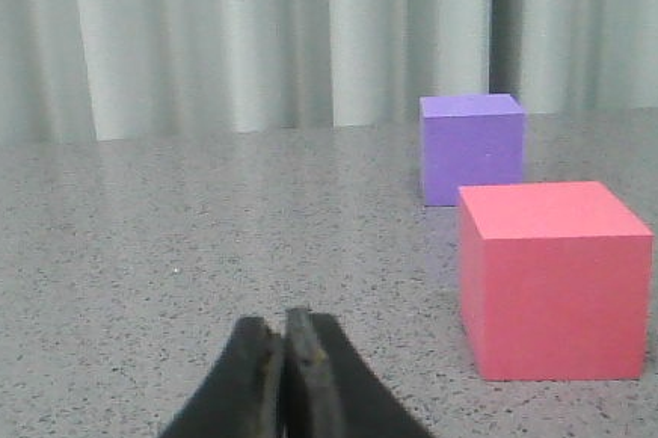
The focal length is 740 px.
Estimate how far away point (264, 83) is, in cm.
70.3
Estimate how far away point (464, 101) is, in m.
0.491
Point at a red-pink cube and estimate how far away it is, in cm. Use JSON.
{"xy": [554, 252], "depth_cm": 27.2}
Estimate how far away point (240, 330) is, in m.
0.109
